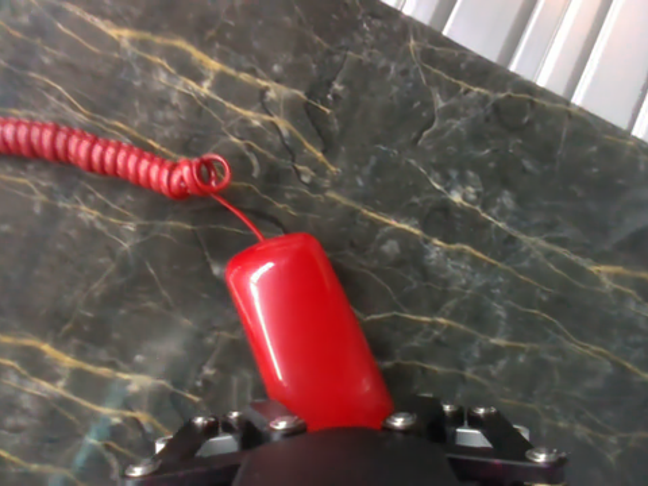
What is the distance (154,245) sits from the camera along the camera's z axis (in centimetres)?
28.0

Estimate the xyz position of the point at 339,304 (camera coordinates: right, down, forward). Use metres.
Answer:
(0.007, 0.026, 0.257)

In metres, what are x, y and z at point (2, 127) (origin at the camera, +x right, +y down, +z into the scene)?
(-0.133, -0.048, 0.260)

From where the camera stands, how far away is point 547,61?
1.031 feet

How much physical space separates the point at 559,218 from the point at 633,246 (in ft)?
0.146

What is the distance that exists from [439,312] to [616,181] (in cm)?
11.9

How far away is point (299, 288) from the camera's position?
0.254m

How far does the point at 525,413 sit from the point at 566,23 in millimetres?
204

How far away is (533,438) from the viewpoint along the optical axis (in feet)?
0.989

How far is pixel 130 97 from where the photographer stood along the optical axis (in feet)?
0.919

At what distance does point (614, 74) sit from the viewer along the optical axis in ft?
1.051

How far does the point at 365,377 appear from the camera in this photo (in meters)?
0.241

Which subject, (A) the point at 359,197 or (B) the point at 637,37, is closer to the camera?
(A) the point at 359,197

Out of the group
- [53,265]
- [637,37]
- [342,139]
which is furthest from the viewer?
[637,37]

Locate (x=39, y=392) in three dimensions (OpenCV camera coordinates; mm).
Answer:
(-122, 64, 271)

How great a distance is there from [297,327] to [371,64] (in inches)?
5.35

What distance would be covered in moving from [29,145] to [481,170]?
0.678 ft

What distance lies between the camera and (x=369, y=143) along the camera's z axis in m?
0.296

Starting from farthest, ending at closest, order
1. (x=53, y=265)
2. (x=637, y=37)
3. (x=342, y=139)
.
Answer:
(x=637, y=37)
(x=342, y=139)
(x=53, y=265)

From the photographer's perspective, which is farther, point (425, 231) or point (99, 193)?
point (425, 231)

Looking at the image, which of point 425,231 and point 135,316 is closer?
point 135,316

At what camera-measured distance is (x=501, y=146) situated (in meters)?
0.306

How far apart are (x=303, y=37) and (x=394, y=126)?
0.201 feet
